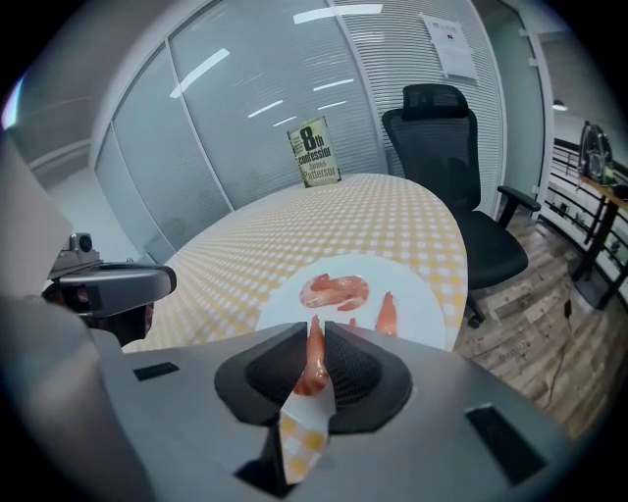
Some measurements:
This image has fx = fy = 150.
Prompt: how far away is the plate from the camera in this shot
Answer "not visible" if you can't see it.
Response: 9.7 centimeters

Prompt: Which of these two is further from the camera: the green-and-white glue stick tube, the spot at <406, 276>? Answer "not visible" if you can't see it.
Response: not visible

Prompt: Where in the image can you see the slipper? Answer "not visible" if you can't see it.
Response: not visible

